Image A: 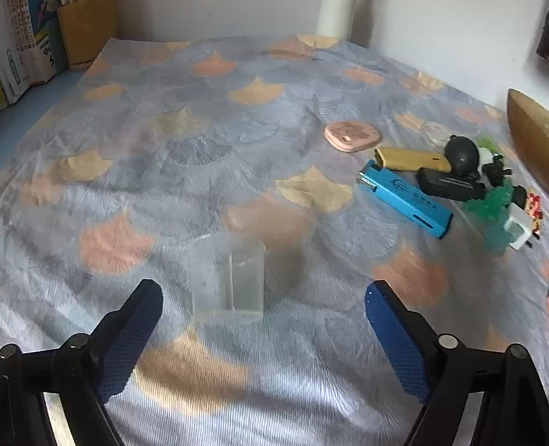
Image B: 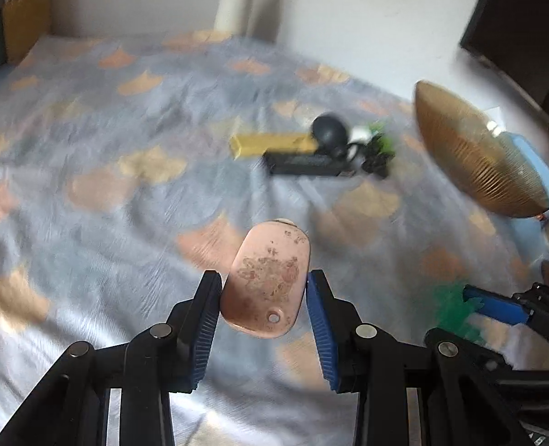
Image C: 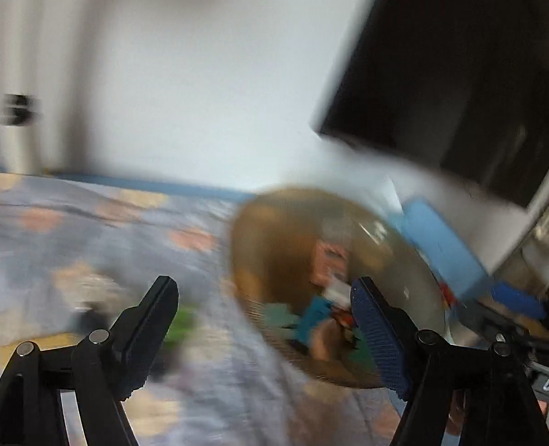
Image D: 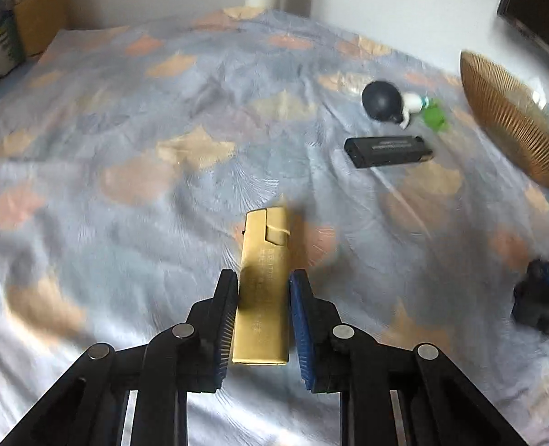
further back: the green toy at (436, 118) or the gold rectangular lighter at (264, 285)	The green toy
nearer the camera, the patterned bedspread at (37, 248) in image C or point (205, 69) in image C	The patterned bedspread at (37, 248) in image C
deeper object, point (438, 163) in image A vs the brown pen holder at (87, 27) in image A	The brown pen holder at (87, 27) in image A
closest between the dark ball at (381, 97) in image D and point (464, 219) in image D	Point (464, 219) in image D
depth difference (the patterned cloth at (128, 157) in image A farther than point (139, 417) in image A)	4.1 in
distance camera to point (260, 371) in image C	9.3 in
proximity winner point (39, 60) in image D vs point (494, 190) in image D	Point (494, 190) in image D
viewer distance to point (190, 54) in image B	12.2 in
